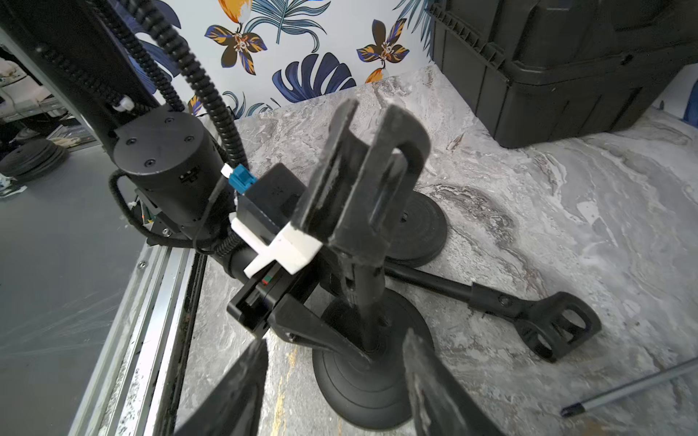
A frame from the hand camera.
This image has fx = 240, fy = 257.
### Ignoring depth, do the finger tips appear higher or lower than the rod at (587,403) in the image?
higher

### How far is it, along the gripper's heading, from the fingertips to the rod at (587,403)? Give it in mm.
48

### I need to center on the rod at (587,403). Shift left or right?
right

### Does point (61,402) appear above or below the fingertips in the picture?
below

